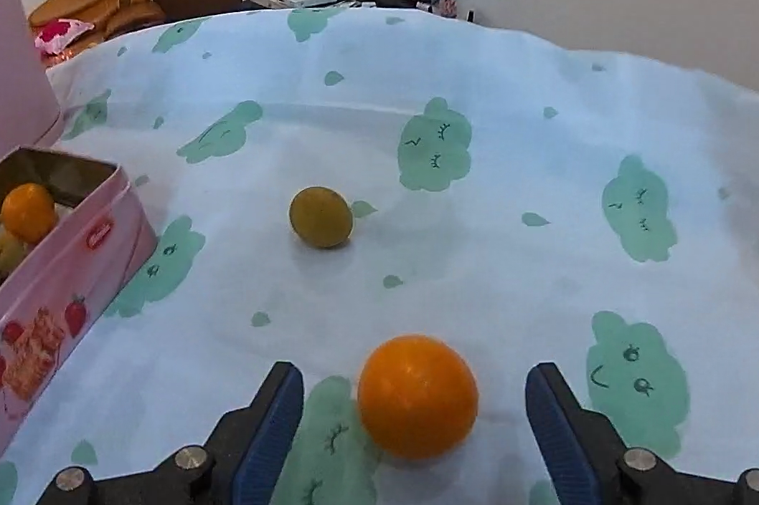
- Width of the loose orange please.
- 35 millimetres
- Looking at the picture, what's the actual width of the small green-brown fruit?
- 29 millimetres
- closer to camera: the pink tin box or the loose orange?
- the loose orange
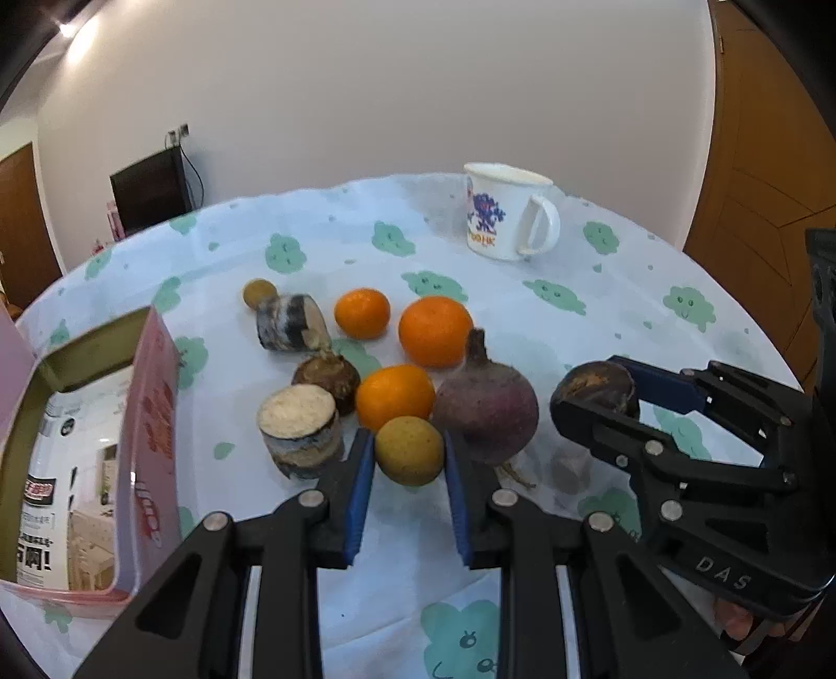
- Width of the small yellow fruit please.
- 24 millimetres
